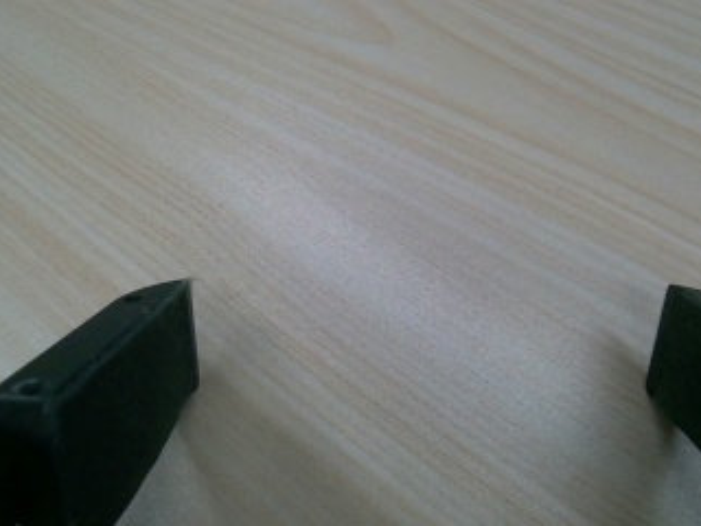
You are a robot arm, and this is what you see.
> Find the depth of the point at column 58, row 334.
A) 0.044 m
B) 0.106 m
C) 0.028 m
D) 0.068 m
B
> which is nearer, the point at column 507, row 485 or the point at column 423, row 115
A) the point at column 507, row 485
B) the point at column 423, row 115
A
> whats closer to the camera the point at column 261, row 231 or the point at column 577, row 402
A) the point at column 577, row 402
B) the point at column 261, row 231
A
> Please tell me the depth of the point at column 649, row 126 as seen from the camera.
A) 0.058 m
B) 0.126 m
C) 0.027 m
B
